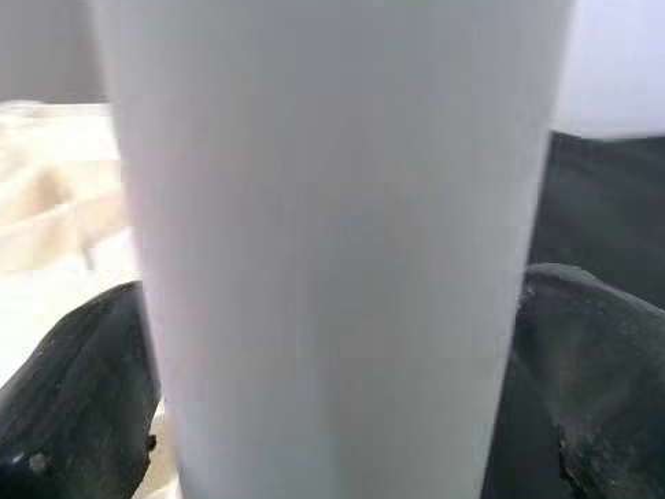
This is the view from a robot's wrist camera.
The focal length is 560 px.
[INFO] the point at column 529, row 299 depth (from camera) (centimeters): 9
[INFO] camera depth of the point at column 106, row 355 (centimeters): 7
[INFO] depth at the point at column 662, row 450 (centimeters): 6
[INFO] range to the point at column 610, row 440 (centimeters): 7
